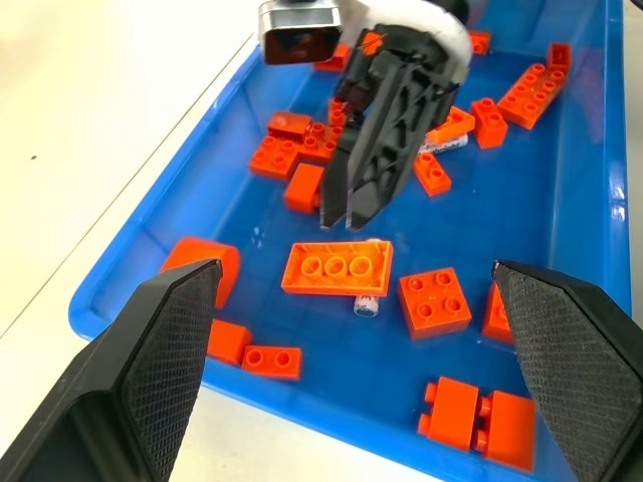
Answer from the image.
The surface at column 217, row 45 sits deeper in the scene than the surface at column 469, row 351, by 180 mm.
The surface at column 613, row 328 and the surface at column 429, row 206 are 195 mm apart.
Comparing the surface at column 176, row 310 and the surface at column 587, row 183, the more distant object is the surface at column 587, row 183.
